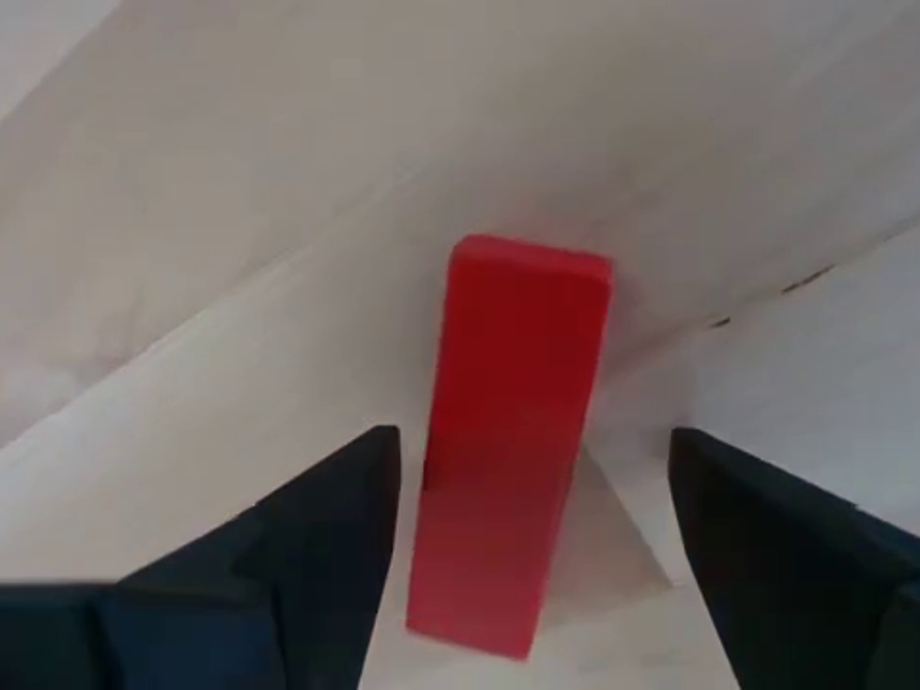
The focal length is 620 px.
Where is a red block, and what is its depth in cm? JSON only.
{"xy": [529, 290], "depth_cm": 9.0}
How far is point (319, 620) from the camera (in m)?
0.065
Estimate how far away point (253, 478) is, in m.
0.134
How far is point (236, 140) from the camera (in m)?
0.109
